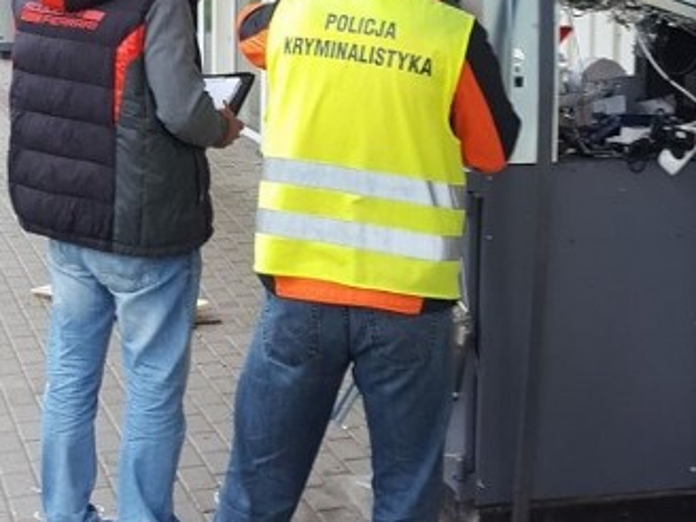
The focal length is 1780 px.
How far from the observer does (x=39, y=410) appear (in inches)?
266

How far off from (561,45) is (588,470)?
51.7 inches

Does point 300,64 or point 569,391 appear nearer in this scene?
point 300,64

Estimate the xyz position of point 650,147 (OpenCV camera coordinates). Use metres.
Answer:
(0.86, -0.32, 5.01)

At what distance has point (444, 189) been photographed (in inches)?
158

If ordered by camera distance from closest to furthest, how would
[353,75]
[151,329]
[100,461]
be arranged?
[353,75]
[151,329]
[100,461]

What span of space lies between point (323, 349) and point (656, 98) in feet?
5.68

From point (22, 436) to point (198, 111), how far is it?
225 centimetres

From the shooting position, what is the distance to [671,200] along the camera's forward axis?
505 cm

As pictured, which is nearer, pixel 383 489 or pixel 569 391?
pixel 383 489

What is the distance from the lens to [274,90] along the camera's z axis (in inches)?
160

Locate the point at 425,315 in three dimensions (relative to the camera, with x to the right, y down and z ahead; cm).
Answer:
(17, 12, 401)

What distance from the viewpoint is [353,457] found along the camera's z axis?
6.19 meters

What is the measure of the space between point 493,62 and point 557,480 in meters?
1.58

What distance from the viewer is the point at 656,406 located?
5159 millimetres

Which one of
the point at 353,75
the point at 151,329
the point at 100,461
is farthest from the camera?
the point at 100,461

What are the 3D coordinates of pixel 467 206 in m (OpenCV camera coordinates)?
(0.34, -0.15, 5.00)

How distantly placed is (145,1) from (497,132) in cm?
110

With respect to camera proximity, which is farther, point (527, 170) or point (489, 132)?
point (527, 170)

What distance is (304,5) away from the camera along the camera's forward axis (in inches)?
158

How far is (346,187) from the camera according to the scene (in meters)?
3.97

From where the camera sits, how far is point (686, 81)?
529 cm

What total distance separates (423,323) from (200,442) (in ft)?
8.26
